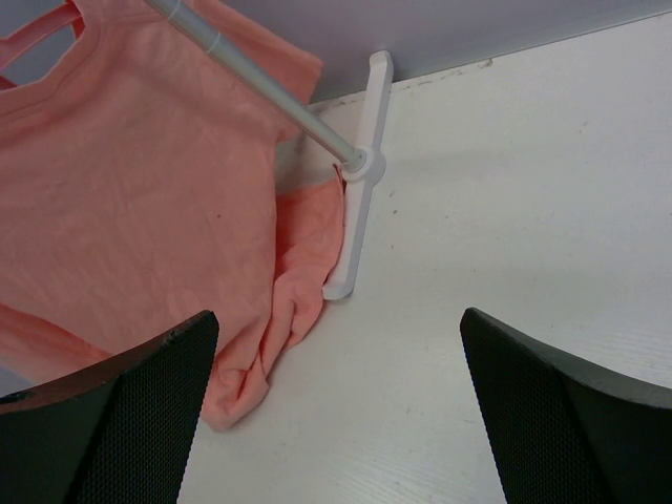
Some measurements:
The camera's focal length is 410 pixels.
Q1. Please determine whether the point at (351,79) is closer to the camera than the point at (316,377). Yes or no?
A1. no

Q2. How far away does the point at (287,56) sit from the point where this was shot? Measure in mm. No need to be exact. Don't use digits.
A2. five hundred thirty-eight millimetres

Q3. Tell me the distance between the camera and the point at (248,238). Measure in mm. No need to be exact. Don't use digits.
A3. five hundred sixty-eight millimetres

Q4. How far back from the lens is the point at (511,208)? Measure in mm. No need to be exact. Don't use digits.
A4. four hundred twenty-eight millimetres

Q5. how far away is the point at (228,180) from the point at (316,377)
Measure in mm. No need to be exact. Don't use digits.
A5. two hundred eighty-three millimetres

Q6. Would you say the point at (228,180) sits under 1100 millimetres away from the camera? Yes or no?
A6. yes

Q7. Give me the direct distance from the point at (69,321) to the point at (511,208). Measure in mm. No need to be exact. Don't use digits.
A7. five hundred three millimetres

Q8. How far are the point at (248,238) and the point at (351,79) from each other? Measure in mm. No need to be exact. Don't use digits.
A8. three hundred eight millimetres

